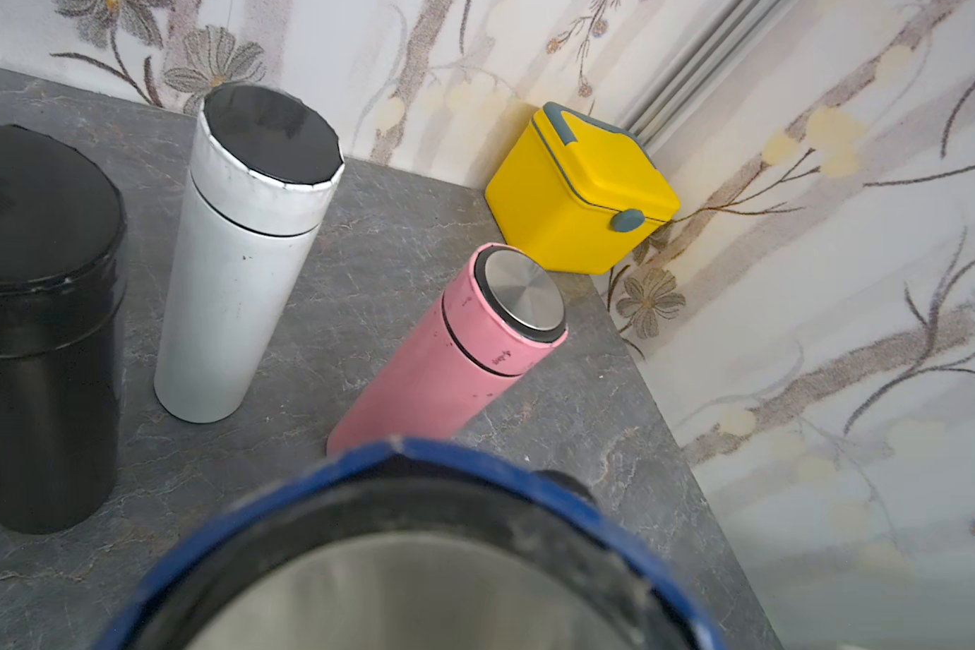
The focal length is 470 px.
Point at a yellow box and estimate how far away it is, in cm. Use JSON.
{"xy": [578, 195], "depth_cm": 58.2}
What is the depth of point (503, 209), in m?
0.688
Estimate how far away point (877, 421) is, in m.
0.529
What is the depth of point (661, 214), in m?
0.665
